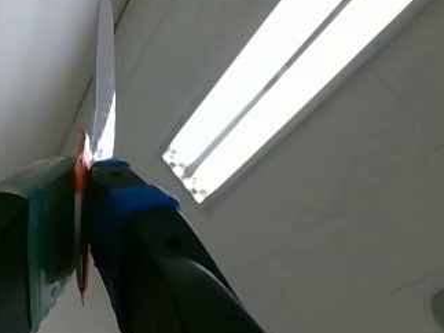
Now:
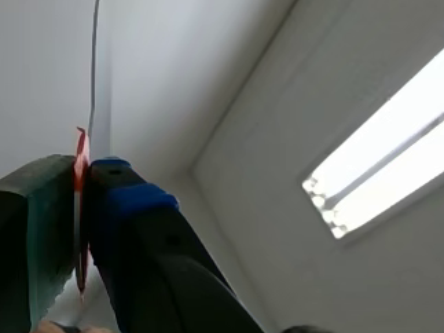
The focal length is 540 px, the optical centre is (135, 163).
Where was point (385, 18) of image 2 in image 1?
out of view
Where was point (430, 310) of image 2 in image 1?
[283, 255]
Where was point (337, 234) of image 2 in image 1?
[198, 199]
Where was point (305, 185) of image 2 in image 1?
[165, 156]
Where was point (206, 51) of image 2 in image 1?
[55, 37]
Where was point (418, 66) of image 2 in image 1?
[247, 37]
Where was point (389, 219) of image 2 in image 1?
[240, 179]
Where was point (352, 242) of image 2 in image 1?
[212, 205]
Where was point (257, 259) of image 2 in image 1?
hidden
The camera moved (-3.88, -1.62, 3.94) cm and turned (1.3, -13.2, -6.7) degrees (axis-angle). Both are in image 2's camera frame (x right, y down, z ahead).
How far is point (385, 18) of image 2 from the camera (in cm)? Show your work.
Same point in image 1: out of view, so can't triangulate
Depth by eye ≈ 149.0 cm
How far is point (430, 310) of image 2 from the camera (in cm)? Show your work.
Same point in image 1: (283, 255)
Lens distortion: too large to triangulate
Depth by eye ≈ 166.1 cm
